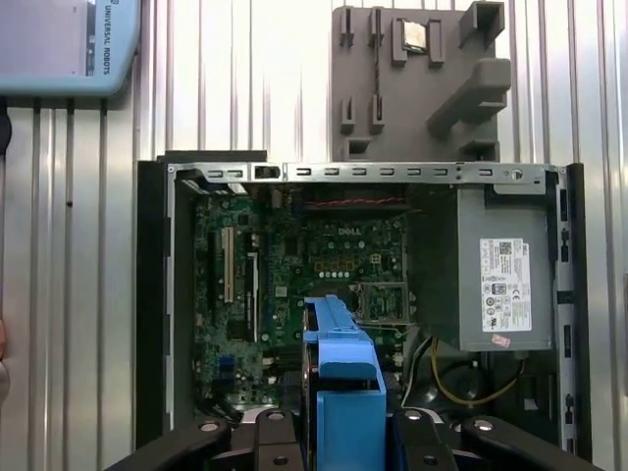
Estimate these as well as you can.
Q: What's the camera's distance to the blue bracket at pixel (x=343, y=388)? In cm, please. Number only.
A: 12.3
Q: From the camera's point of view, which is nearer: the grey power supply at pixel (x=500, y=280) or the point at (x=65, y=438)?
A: grey power supply at pixel (x=500, y=280)
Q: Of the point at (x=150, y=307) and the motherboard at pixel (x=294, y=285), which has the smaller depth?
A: point at (x=150, y=307)
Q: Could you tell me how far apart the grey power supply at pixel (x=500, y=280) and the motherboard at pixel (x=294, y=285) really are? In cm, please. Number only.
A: 22.4
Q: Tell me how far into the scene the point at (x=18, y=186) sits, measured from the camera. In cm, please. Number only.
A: 46.6
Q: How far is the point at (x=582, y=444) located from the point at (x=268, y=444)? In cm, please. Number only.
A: 33.6
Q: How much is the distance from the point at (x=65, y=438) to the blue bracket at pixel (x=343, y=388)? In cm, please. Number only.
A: 48.6
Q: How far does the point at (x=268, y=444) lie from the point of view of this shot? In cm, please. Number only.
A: 9.7
